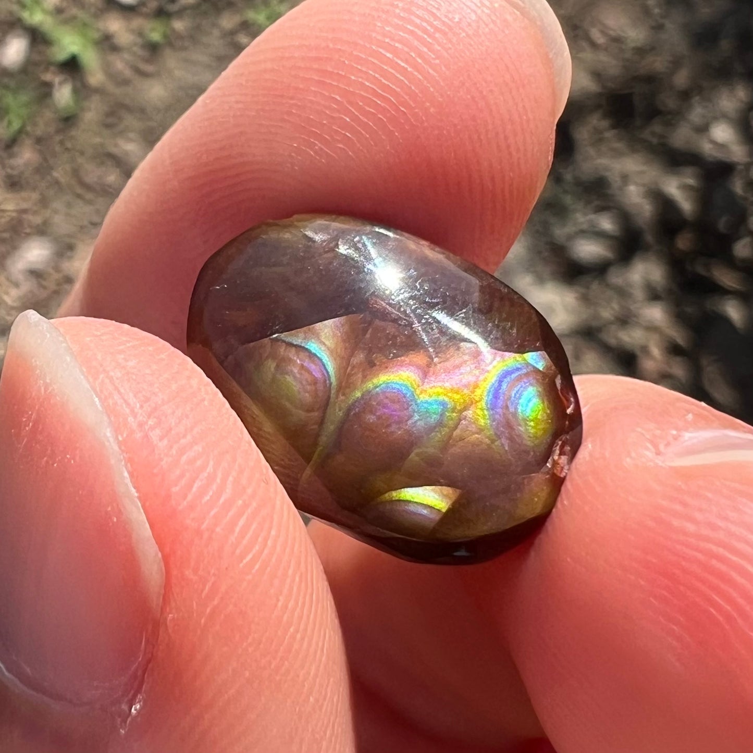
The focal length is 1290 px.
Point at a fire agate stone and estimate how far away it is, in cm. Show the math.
Position in the image: (390, 384)
Opposite edges: (212, 257), (553, 502)
Span in the image = √((553 − 212)² + (502 − 257)²) = 420 px
True span ≈ 2.0 cm
Distance = focal length × true span / span in the image = 1290 × 2.0 / 420 = 6.1 cm
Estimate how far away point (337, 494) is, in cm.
6.0
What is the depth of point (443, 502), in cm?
5.9
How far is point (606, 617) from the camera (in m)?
0.059
